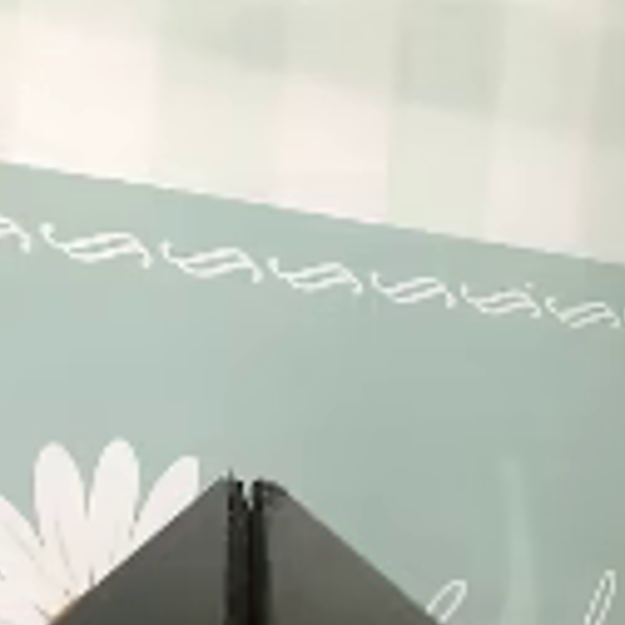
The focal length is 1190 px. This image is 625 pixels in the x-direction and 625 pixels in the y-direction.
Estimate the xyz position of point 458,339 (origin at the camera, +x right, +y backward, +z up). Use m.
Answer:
(0.046, -0.380, -0.009)

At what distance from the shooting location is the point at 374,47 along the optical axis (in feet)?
1.189

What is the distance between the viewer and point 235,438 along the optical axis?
1.122ft

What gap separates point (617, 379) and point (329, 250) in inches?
4.77

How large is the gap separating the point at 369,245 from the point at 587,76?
10.2 cm

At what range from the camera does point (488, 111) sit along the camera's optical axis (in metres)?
0.383

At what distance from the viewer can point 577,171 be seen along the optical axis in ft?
1.317

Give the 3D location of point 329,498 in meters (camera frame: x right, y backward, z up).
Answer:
(0.005, -0.358, -0.056)

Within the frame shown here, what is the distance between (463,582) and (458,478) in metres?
0.034

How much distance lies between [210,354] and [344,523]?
0.225 ft

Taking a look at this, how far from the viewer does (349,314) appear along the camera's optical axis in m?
0.360

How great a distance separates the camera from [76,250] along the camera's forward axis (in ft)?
1.045

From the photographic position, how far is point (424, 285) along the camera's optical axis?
0.373 meters

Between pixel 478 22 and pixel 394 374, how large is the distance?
115mm

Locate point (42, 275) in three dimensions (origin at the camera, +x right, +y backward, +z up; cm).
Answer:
(-7.2, -31.4, 1.0)

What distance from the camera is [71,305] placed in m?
0.318

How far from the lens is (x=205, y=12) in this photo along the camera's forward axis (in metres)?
0.336

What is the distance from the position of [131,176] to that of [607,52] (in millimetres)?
177
